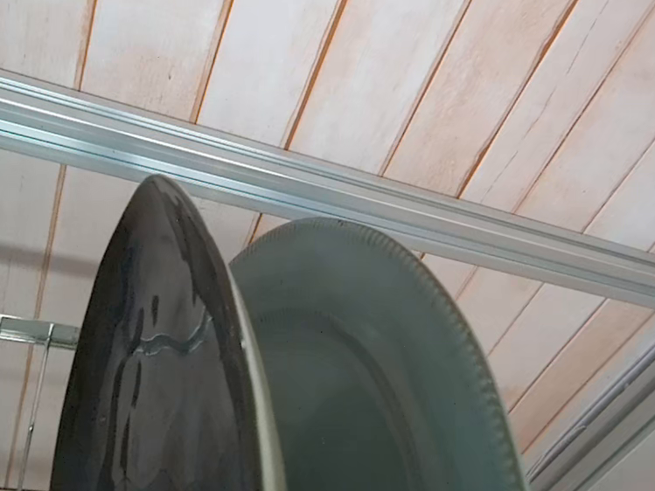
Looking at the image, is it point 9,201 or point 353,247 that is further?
point 9,201

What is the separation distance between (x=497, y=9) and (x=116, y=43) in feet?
0.77

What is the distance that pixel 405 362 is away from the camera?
0.15m

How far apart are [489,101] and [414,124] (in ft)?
0.17

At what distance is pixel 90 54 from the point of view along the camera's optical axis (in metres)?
0.34

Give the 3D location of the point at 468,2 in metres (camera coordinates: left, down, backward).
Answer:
(-0.085, -0.143, -0.366)

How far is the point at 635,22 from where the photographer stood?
39.4 cm

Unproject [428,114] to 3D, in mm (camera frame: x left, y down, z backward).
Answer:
(-66, -85, -407)

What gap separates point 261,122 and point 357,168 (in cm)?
7.8

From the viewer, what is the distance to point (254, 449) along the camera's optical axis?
0.09 metres

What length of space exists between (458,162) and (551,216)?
0.10m

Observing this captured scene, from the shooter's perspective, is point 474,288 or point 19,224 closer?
point 19,224

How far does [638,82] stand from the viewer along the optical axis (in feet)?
1.38

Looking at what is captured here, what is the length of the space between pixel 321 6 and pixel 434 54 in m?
0.08

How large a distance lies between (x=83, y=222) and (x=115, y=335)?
0.25 metres

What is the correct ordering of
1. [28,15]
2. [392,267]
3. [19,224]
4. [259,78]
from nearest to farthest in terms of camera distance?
[392,267], [28,15], [259,78], [19,224]

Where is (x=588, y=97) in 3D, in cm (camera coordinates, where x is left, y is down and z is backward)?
(-17.9, -9.8, -42.1)

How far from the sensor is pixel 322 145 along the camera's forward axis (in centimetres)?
40.5

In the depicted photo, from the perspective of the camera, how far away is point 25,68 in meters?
0.33

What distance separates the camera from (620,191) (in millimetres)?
478

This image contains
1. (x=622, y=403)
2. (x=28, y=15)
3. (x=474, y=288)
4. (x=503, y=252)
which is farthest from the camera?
(x=622, y=403)

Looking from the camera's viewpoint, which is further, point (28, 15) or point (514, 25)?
point (514, 25)

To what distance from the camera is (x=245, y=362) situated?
0.316 ft
